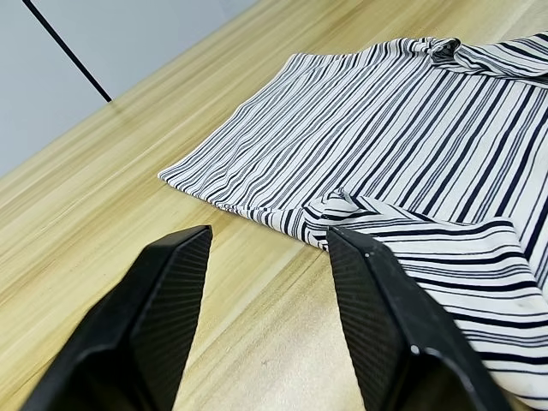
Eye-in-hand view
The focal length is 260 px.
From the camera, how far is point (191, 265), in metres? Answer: 0.081 m
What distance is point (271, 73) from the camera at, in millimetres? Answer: 441 mm
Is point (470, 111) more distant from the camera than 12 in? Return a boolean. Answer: false
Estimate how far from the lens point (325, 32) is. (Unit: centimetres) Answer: 47.1 cm
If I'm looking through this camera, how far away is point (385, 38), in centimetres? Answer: 37.6 cm
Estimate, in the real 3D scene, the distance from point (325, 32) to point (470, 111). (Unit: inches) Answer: 13.9 in
